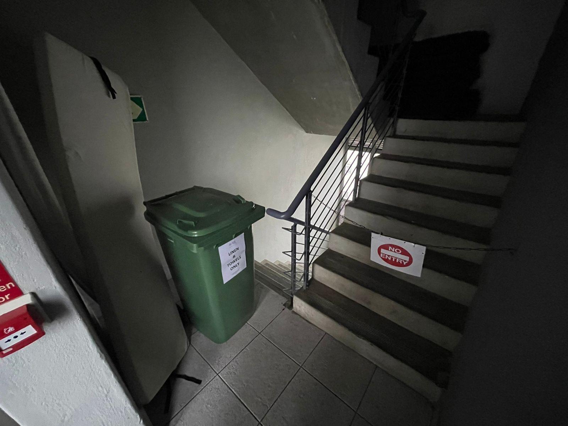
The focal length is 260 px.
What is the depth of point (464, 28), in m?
2.620
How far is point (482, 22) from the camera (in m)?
2.516
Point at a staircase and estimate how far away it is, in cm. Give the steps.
Position in the image: (421, 212)
Edge pixels: (369, 358), (468, 121)
Span in pixels = sqrt((468 - 369)^2 + (358 - 121)^2) = 257 px
Real span ≈ 190.1 cm
Depth = focal length * real span / span in pixels = 260 * 190.1 / 257 = 192.3 cm
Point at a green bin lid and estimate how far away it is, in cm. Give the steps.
Position in the image: (201, 211)
Edge pixels: (146, 212), (263, 210)
Span in pixels = sqrt((263 - 146)^2 + (212 - 210)^2) = 117 px
Real span ≈ 69.4 cm
Depth = focal length * real span / span in pixels = 260 * 69.4 / 117 = 154.2 cm
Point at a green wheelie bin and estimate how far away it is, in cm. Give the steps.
Position in the image: (209, 255)
Edge pixels: (192, 187), (228, 338)
Span in pixels = sqrt((228 - 192)^2 + (338 - 187)^2) = 155 px
Real span ≈ 95.2 cm
Depth = focal length * real span / span in pixels = 260 * 95.2 / 155 = 159.7 cm
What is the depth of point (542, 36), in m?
2.300
